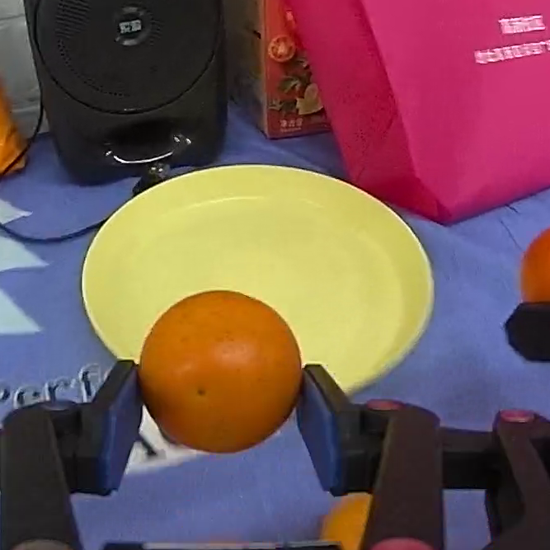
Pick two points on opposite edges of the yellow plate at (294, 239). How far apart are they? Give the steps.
True size: about 18.6 cm
Opposite edges: (91, 246), (432, 296)
Size in the image = sqrt((432 - 91)^2 + (296 - 246)^2) = 345 px
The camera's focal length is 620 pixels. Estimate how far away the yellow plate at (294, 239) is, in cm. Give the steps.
Depth = focal length * true size / size in the image = 620 * 18.6 / 345 = 33.4 cm
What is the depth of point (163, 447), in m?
0.258
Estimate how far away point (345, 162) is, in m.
0.393
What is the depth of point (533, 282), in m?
0.166
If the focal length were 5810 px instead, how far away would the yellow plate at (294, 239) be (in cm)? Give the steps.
Depth = focal length * true size / size in the image = 5810 * 18.6 / 345 = 313.2 cm
